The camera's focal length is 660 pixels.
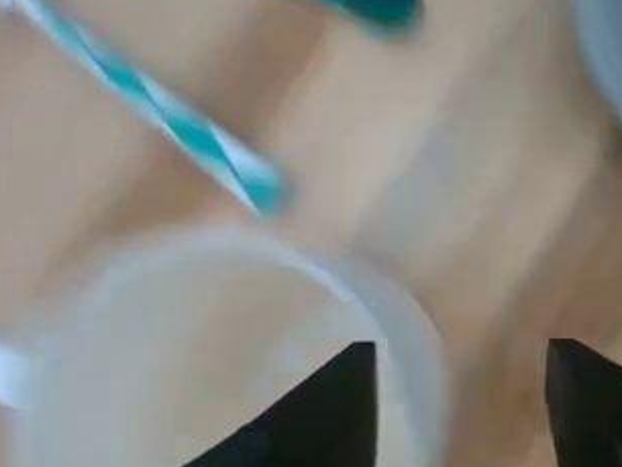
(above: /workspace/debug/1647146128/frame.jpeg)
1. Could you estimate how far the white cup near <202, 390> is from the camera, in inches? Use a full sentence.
The distance between the lens and the white cup near <202, 390> is 9.1 inches.
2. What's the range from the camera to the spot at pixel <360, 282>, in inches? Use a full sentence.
The z-distance from the camera to the spot at pixel <360, 282> is 8.6 inches.
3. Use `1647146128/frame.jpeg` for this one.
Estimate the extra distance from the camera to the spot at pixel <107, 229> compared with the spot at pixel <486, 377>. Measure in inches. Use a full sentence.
Depth-wise, the spot at pixel <107, 229> exceeds the spot at pixel <486, 377> by 1.6 inches.
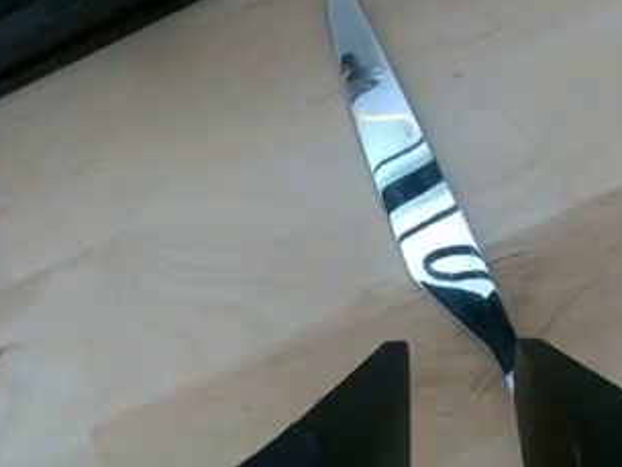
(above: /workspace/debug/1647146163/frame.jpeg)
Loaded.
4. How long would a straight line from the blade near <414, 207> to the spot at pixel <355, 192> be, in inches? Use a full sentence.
The Euclidean distance from the blade near <414, 207> to the spot at pixel <355, 192> measures 0.6 inches.
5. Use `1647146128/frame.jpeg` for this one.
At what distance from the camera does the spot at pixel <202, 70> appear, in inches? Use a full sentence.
The spot at pixel <202, 70> sits 9.4 inches from the camera.
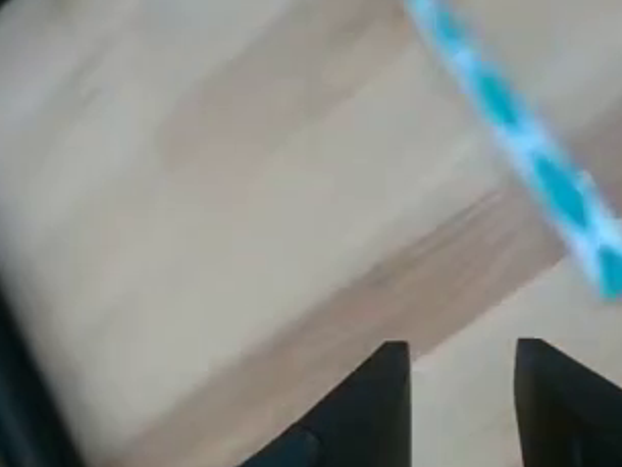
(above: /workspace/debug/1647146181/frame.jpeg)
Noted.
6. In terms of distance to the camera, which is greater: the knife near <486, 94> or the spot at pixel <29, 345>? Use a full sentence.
Of the two, the knife near <486, 94> and the spot at pixel <29, 345>, the farther is the spot at pixel <29, 345>.
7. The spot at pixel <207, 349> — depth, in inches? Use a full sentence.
From where the picture was taken, the spot at pixel <207, 349> is about 9.6 inches away.
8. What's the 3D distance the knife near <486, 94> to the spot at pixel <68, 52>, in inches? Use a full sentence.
Between the knife near <486, 94> and the spot at pixel <68, 52>, the distance is 7.0 inches.
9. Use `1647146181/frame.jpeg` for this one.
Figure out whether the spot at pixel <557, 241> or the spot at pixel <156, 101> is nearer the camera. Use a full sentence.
Of the spot at pixel <156, 101> and the spot at pixel <557, 241>, the camera is closer to the spot at pixel <557, 241>.
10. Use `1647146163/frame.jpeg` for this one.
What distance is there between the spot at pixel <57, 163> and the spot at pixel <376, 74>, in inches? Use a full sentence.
Taking depth into account, the spot at pixel <57, 163> and the spot at pixel <376, 74> are 3.6 inches apart.
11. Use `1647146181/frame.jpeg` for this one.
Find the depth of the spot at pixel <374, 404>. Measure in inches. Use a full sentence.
The range from the camera to the spot at pixel <374, 404> is 3.1 inches.
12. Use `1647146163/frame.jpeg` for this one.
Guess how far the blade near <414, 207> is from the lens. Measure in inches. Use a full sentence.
Judging by eye, the blade near <414, 207> is 6.6 inches from the camera.
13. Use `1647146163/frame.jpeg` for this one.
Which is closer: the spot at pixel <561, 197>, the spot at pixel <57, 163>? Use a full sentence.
Between the spot at pixel <561, 197> and the spot at pixel <57, 163>, the one that comes first in depth is the spot at pixel <561, 197>.
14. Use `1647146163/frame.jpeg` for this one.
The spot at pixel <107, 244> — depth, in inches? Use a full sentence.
The depth at the spot at pixel <107, 244> is 7.4 inches.
